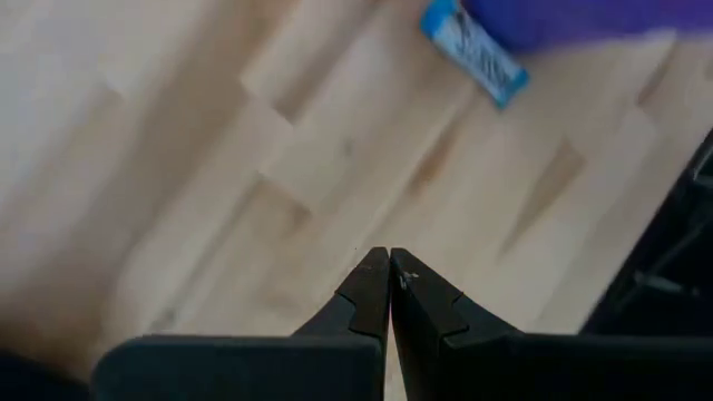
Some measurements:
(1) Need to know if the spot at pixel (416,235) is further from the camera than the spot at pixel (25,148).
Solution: yep
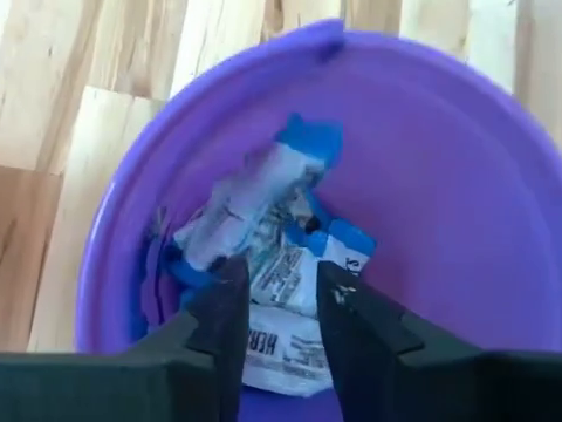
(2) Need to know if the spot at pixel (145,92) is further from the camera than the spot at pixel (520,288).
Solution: yep
